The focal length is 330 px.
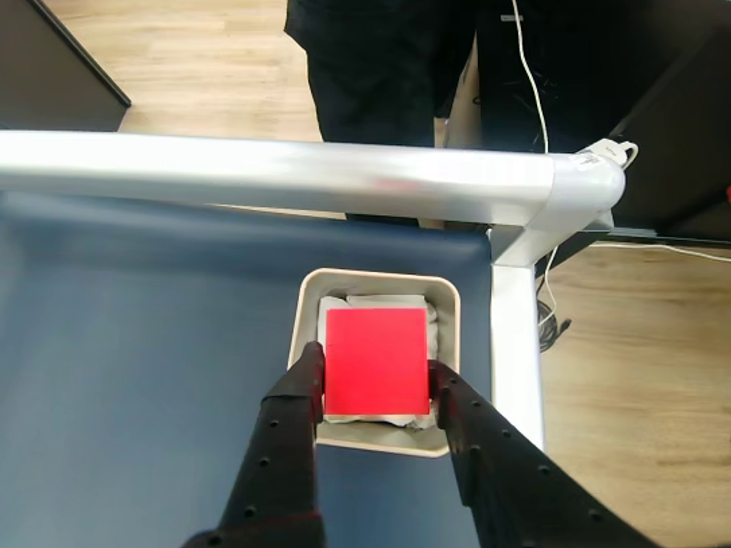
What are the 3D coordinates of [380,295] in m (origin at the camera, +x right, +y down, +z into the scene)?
(0.009, 0.013, 0.196)

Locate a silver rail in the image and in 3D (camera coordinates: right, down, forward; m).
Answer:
(280, 173), at (-0.042, -0.050, 0.164)

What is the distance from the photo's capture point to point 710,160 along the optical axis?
65.7 cm

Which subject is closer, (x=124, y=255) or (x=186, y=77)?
(x=124, y=255)

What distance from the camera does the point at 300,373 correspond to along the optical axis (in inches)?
4.45

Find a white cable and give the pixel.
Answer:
[525,65]

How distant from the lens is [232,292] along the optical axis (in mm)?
244

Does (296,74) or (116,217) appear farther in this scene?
(296,74)

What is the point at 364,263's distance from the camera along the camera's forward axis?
0.245m

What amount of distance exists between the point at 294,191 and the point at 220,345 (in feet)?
0.428

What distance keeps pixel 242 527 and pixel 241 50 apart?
1.755 m

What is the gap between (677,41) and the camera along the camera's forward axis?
1.496 ft

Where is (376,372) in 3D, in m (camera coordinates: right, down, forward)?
(0.004, 0.036, 0.120)

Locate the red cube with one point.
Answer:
(376, 362)

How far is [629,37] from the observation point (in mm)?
499

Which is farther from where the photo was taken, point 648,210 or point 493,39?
point 648,210

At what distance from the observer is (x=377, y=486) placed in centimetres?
20.5

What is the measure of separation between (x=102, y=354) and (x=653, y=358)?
122.7 cm

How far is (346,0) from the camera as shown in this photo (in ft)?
1.162

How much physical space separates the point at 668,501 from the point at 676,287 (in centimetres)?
57.6
